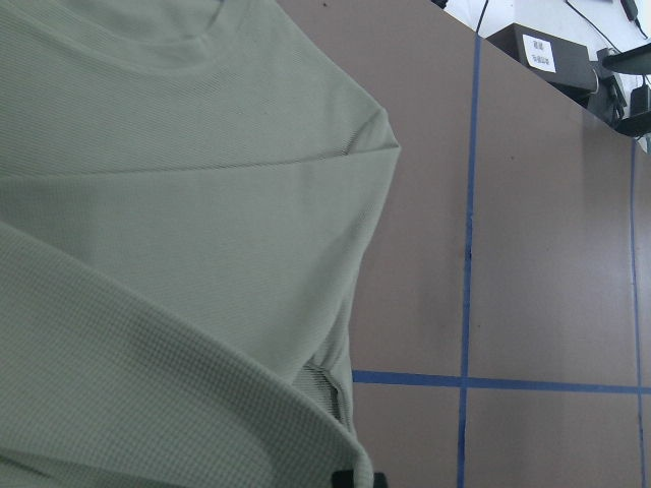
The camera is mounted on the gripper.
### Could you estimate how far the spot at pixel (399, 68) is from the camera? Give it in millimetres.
478 mm

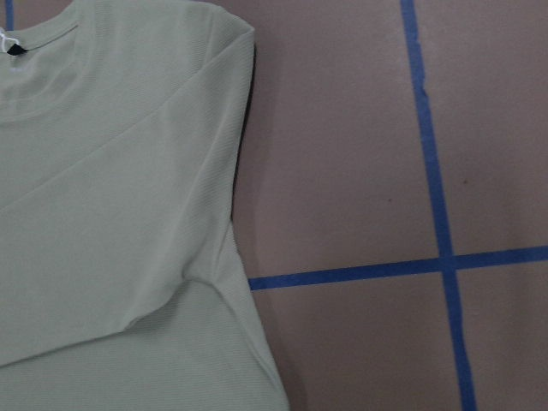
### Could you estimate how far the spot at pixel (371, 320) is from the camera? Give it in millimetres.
297 mm

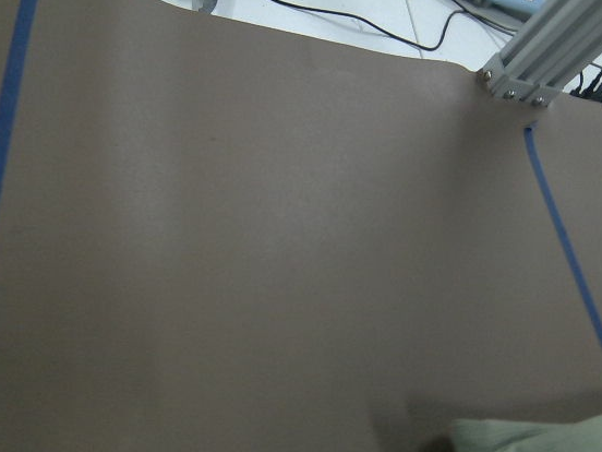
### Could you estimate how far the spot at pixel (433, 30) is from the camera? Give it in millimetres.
651 mm

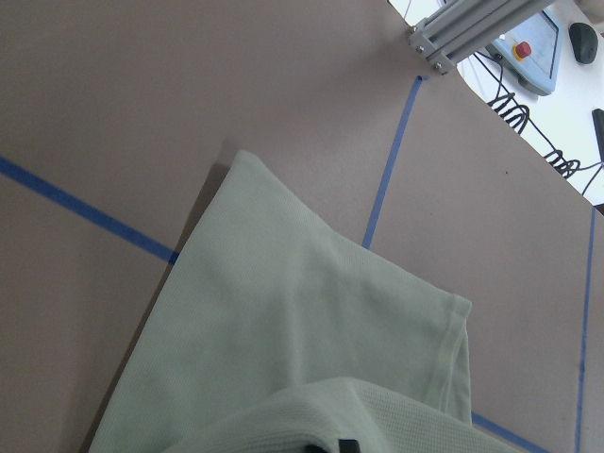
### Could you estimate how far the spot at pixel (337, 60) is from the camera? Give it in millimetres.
482 mm

